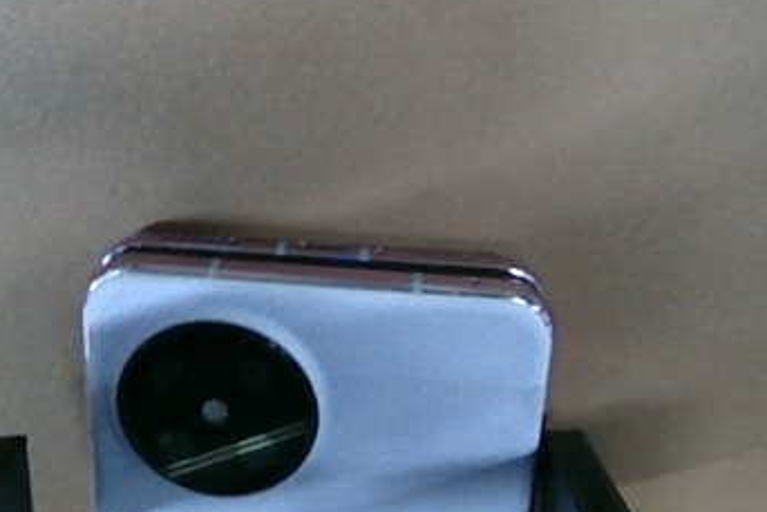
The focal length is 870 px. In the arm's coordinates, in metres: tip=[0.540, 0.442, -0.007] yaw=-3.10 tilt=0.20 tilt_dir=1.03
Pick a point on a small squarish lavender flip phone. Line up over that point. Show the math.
Small squarish lavender flip phone: at (320, 468)
Spot straight below the gripper: (286, 448)
Gap right in the image ≈ 0.009 m
Gap up in the image ≈ 0.012 m, after correcting for the viewing angle (in raw pixels, the point is below the landing spot)
Image right, in the arm's axes = (cos(yaw), sin(yaw)) = (cos(-3.10), sin(-3.10)) = (-0.999, -0.042)
Image up, in the arm's axes = (-sin(yaw), cos(yaw)) = (0.042, -0.999)
Move = gap right * image right + gap up * image up = 0.009 * (-0.999, -0.042) + 0.012 * (0.042, -0.999) = (-0.008, -0.012) m
Target = tip + move = (0.540, 0.442) + (-0.008, -0.012) = (0.532, 0.430) m
Distance to move = sqrt((-0.008)^2 + (-0.012)^2) = 0.014 m
Lined up already (within 0.02 m)? 0.014 < 0.02, so yes
